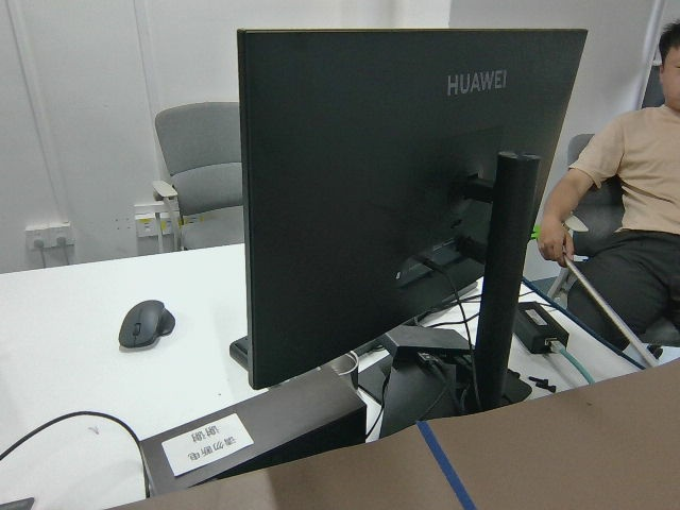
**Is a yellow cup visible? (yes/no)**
no

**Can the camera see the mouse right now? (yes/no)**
yes

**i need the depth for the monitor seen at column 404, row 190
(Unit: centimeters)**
47.5 centimetres

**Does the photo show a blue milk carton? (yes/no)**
no

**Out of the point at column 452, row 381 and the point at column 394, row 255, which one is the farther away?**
the point at column 452, row 381

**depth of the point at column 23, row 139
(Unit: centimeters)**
192.5 centimetres

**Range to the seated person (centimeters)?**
148.1 centimetres

